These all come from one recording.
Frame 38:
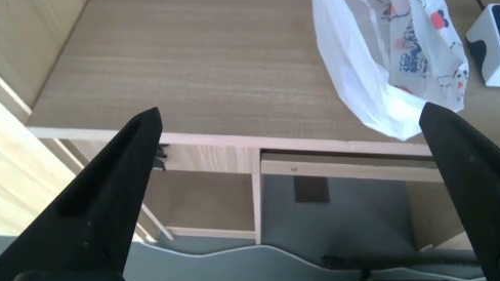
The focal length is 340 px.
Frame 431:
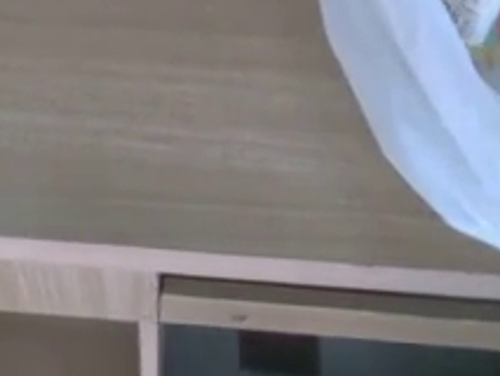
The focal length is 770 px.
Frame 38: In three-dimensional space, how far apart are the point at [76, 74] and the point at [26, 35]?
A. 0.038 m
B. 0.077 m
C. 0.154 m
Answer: B
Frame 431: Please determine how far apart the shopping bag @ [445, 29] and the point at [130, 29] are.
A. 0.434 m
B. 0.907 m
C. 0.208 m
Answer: C
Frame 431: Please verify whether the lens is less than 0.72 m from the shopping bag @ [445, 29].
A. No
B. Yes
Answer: B
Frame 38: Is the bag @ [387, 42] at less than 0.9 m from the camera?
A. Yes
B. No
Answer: A
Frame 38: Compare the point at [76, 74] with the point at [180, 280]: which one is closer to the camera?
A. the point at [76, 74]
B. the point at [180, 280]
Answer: A
